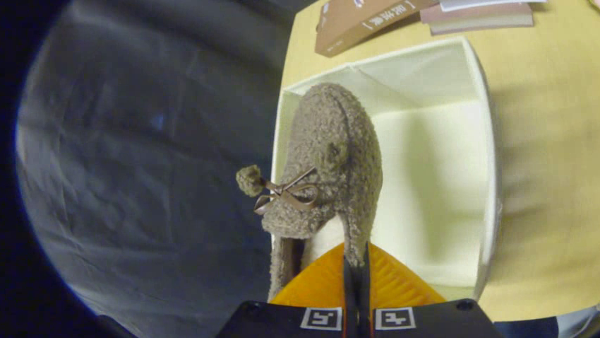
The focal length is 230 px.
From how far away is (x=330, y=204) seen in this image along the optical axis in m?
0.124

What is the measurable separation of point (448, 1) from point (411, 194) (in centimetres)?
32.7

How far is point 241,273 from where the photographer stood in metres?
0.701

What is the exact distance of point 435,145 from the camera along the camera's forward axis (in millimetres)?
262

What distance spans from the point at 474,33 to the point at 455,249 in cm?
36.0

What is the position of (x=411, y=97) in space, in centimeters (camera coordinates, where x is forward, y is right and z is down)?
(23.8, 12.8, -9.8)

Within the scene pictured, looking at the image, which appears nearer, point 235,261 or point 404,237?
point 404,237

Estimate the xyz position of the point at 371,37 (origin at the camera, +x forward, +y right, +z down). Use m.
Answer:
(0.363, 0.121, -0.292)

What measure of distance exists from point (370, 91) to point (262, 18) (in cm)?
70.9

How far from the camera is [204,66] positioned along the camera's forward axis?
60.9 centimetres

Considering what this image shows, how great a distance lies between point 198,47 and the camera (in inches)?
22.80

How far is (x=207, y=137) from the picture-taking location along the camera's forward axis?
25.65 inches

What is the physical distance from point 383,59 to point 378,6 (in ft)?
0.763

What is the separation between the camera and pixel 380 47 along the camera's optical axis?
13.68 inches

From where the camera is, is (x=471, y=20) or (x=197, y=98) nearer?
(x=471, y=20)

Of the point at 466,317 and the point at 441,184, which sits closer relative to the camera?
the point at 466,317

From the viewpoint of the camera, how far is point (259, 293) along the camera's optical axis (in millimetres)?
733
